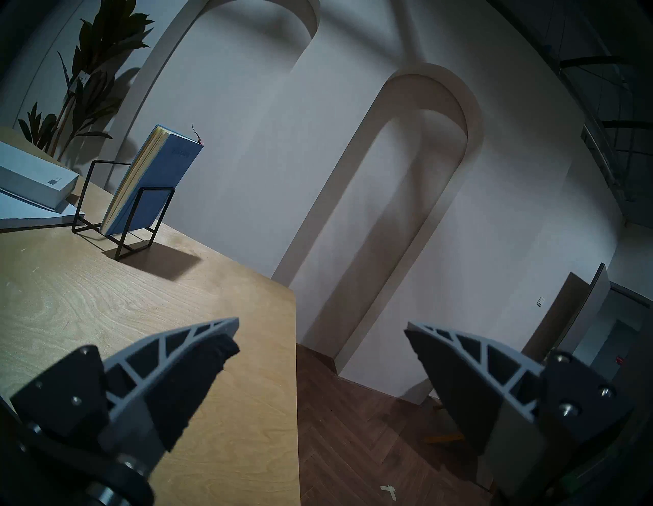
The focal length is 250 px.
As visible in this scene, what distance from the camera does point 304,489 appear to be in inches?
34.25

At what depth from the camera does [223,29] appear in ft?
4.349

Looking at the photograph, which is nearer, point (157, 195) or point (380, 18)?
point (157, 195)

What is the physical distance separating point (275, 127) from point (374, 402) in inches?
76.18

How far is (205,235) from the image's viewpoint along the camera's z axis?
1442 mm

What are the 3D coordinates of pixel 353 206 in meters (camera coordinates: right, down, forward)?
(0.212, -0.321, 1.718)

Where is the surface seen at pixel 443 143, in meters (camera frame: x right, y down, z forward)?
(0.869, -0.784, 1.691)

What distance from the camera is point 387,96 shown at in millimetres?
1568

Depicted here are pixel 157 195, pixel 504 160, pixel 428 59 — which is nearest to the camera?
pixel 157 195

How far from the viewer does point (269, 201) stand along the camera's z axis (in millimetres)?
1446

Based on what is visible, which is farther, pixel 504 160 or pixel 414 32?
pixel 504 160

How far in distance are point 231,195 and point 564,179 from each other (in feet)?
8.420

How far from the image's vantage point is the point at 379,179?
169.7cm

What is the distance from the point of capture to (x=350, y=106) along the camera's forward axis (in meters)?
1.375

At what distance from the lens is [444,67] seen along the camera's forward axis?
138.0 centimetres

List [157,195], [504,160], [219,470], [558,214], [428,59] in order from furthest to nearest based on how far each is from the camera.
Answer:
[558,214] → [504,160] → [428,59] → [157,195] → [219,470]

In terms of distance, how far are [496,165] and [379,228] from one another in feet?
3.040

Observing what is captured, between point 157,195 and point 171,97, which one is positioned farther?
point 171,97

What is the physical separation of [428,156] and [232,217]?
1396mm

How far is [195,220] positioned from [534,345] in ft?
11.246

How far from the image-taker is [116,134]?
4.266ft

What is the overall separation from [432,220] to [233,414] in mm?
1737

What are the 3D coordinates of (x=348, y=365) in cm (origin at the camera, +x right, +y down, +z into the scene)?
(18.9, 83.1, 179.0)
